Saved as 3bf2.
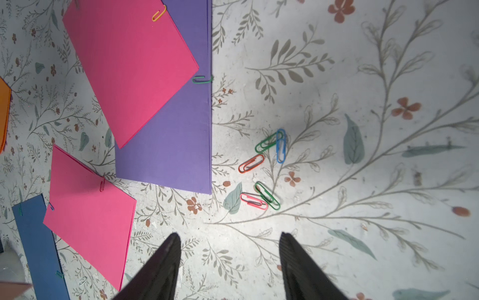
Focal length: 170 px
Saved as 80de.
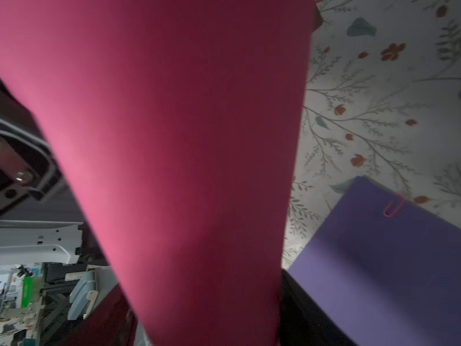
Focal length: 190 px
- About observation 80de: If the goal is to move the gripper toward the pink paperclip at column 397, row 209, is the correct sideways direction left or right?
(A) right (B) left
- A
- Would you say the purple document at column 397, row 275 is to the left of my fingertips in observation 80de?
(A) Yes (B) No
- B
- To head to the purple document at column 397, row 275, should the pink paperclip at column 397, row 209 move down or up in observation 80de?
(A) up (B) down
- B
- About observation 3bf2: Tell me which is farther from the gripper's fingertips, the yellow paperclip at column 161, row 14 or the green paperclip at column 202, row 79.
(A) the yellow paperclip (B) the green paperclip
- A
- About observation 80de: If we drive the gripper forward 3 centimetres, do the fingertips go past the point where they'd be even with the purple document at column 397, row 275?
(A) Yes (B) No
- B
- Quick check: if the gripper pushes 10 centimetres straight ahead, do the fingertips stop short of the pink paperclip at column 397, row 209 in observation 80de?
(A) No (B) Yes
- A
